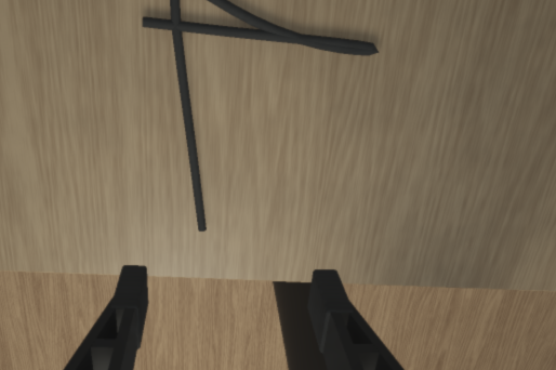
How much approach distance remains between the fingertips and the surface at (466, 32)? 190 millimeters
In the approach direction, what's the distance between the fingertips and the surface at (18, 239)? 190 millimeters
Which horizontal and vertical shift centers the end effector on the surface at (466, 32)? 171 millimeters right, 70 millimeters up
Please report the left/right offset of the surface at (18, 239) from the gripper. 171 millimeters left
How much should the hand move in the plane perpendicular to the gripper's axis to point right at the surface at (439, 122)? 164 millimeters right, 6 millimeters up
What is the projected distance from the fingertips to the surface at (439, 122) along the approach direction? 188 millimeters
